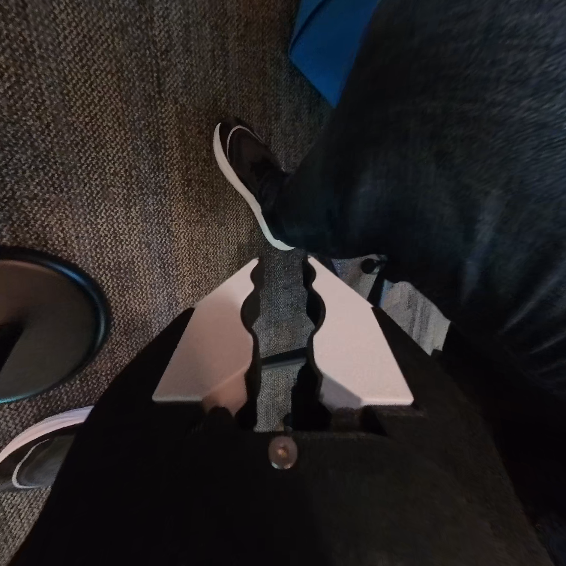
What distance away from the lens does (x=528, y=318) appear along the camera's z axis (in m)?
0.17

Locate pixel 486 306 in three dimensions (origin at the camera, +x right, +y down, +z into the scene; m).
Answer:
(0.152, 0.017, 0.179)

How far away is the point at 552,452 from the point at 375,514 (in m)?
0.34

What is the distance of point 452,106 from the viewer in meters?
0.14

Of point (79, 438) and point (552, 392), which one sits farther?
point (552, 392)

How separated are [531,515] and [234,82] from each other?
779mm

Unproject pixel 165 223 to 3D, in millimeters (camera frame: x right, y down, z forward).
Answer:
(-237, -121, 489)

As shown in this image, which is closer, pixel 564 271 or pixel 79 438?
pixel 79 438

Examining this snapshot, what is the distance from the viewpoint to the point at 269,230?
23.58 inches

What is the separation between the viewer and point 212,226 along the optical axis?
1.803ft

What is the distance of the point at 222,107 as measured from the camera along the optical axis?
51.7 cm

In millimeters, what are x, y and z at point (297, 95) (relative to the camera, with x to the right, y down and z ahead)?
(37, -480, 623)

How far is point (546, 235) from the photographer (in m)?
0.14

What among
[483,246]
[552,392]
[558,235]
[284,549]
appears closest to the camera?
[284,549]

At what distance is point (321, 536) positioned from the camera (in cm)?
3.9

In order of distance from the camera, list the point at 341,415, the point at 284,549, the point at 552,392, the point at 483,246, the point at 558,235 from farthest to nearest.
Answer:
the point at 552,392 → the point at 483,246 → the point at 558,235 → the point at 341,415 → the point at 284,549

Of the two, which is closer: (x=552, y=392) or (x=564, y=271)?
(x=564, y=271)

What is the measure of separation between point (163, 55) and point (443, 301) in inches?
23.72

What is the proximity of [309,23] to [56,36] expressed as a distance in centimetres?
46.4

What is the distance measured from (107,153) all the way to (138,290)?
0.24 metres

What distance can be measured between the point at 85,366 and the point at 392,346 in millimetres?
547

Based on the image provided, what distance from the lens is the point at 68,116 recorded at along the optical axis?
38.0cm

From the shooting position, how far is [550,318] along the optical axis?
156 mm
